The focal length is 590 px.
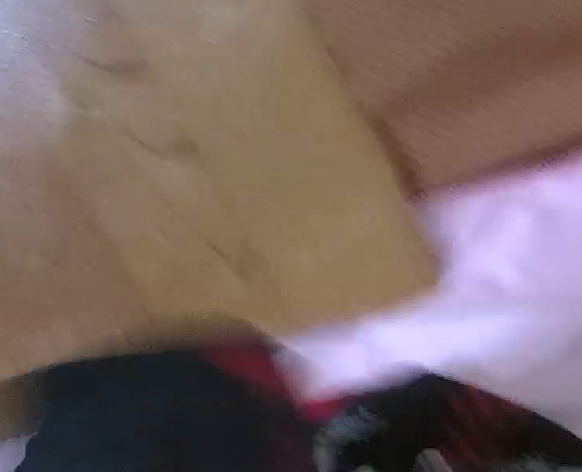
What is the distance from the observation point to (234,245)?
302 mm

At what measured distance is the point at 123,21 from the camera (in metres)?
0.275

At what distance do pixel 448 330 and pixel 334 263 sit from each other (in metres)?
0.066

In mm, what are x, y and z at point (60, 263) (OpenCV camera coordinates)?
(-134, 12, 332)

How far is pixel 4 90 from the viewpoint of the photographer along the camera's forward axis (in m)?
0.299

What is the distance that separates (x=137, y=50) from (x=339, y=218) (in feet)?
0.425

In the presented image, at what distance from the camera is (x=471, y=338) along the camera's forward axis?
0.246 meters

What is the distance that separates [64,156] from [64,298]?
8.6cm

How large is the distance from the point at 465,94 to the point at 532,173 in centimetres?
5.1

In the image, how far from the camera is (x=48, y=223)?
1.064 ft

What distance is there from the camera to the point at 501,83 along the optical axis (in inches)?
10.46

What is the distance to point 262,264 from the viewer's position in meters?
0.302

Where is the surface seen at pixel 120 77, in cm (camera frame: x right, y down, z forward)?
(-8.5, -8.1, 28.6)

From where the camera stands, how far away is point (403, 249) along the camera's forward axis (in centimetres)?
28.5

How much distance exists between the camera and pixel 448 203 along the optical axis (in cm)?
28.7

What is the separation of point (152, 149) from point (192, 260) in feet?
0.201

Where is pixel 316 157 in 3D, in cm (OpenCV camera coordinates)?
(1.1, -3.7, 28.0)

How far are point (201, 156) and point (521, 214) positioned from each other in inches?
6.19
